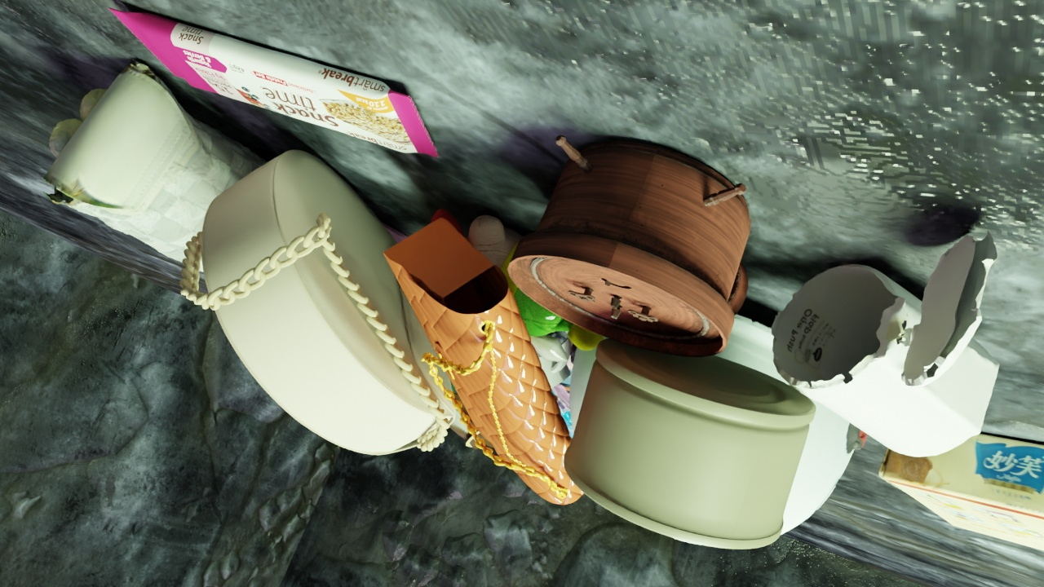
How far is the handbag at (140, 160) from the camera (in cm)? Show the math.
Edge pixels: (59, 122), (194, 235)
Real size ~ 14.0 cm
Size in pixels = sqrt((194 - 59)**2 + (235 - 122)**2) = 176 px
Focal length ~ 750 px
Depth = focal length * real size / size in pixels = 750 * 14.0 / 176 = 59.7 cm
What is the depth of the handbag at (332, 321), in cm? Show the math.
Edge pixels: (225, 191), (438, 444)
Real size ~ 24.0 cm
Size in pixels = sqrt((438 - 225)**2 + (444 - 191)**2) = 331 px
Depth = focal length * real size / size in pixels = 750 * 24.0 / 331 = 54.4 cm
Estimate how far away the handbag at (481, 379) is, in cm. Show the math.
Edge pixels: (436, 219), (555, 504)
Real size ~ 19.5 cm
Size in pixels = sqrt((555 - 436)**2 + (504 - 219)**2) = 309 px
Depth = focal length * real size / size in pixels = 750 * 19.5 / 309 = 47.3 cm
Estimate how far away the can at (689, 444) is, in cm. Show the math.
Edge pixels: (578, 416), (794, 477)
Real size ~ 12.9 cm
Size in pixels = sqrt((794 - 578)**2 + (477 - 416)**2) = 224 px
Depth = focal length * real size / size in pixels = 750 * 12.9 / 224 = 43.2 cm
